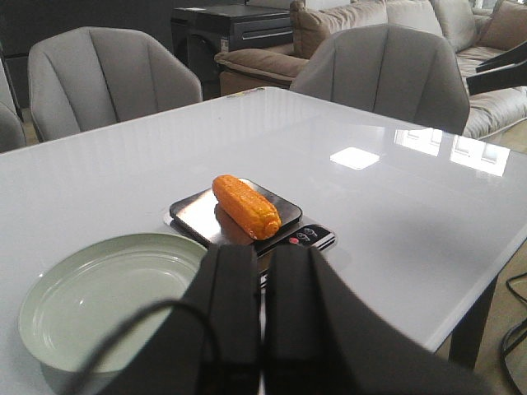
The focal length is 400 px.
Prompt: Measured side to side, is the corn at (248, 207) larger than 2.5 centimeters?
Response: yes

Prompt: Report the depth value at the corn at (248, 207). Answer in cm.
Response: 48.0 centimeters

